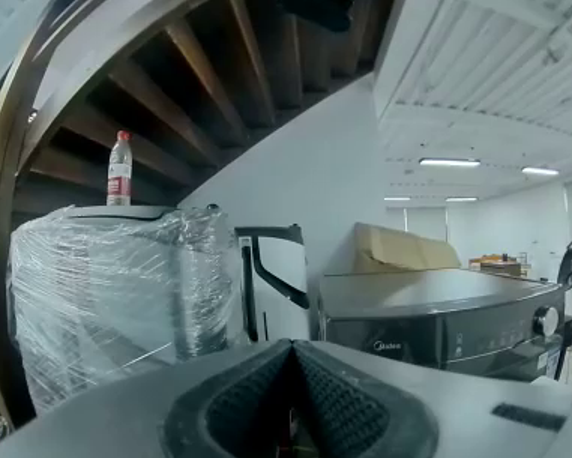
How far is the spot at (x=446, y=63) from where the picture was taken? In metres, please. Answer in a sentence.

The spot at (x=446, y=63) sits 1.59 meters from the camera.

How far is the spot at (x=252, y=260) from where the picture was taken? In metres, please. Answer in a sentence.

The spot at (x=252, y=260) sits 1.22 meters from the camera.

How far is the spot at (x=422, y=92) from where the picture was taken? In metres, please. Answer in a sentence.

The spot at (x=422, y=92) sits 2.09 meters from the camera.

